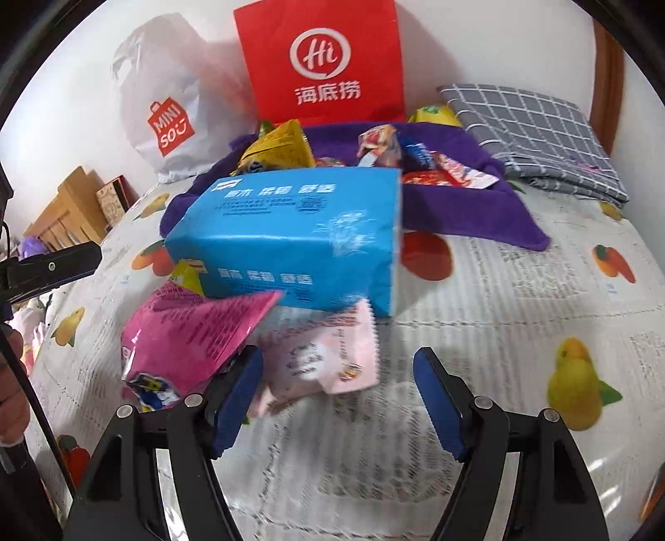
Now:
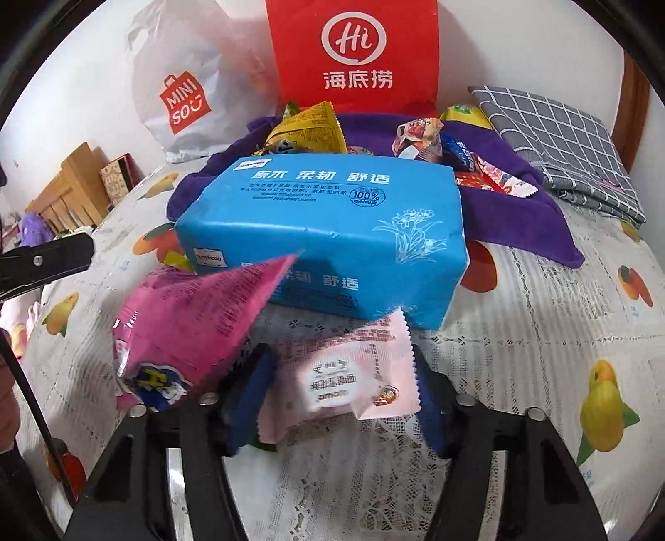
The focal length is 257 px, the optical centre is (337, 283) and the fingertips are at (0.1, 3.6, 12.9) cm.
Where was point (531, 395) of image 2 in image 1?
[487, 373]
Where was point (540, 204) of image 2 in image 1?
[498, 193]
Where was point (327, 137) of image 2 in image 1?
[294, 152]
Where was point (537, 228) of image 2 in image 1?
[495, 216]
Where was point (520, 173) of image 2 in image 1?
[481, 166]
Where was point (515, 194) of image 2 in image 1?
[475, 186]
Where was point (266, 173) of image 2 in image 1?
[236, 192]
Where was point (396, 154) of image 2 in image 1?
[358, 161]
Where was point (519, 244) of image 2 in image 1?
[479, 233]
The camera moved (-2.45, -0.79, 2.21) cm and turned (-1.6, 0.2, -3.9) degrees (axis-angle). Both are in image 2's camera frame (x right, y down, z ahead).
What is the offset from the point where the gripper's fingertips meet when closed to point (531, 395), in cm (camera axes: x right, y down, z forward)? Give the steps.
Match in image 1: (487, 373)
Lens distortion: too large to triangulate
Depth ≈ 9.8 cm
Right of the camera ≈ 10.4 cm
Down from the camera ≈ 6.0 cm
From the fingertips = (right, down, depth) - fingertips = (10.4, 6.0, 9.8) - (0.1, 3.6, 12.9) = (10.3, 2.4, -3.1) cm
Would the fingertips close on that exact spot? no
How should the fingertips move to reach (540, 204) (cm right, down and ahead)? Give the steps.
Match in image 1: (498, 193)
Lens distortion: too large to triangulate
Depth ≈ 14.3 cm
Right of the camera ≈ 15.6 cm
Down from the camera ≈ -6.0 cm
From the fingertips = (right, down, depth) - fingertips = (15.6, -6.0, 14.3) - (0.1, 3.6, 12.9) = (15.5, -9.6, 1.4) cm
Would the fingertips close on that exact spot? no
